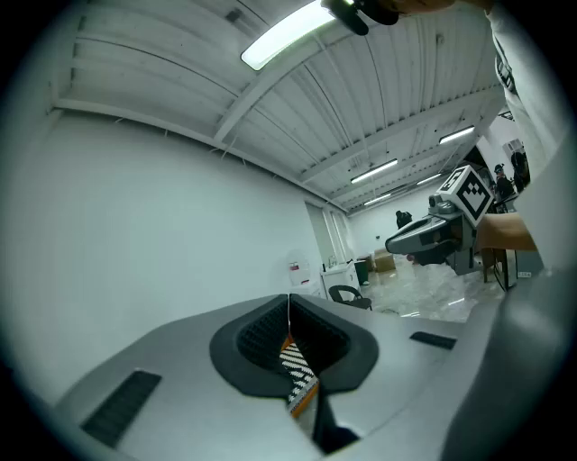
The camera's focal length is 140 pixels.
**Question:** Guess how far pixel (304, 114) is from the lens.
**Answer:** 5 ft

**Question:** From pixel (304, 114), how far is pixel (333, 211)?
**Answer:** 13 ft

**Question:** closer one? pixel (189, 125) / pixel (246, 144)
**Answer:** Pixel (189, 125)

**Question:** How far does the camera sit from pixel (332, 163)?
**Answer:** 9 ft

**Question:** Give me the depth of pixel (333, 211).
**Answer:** 17 ft

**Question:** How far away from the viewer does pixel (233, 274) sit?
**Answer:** 4 ft

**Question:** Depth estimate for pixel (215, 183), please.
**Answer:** 5 ft

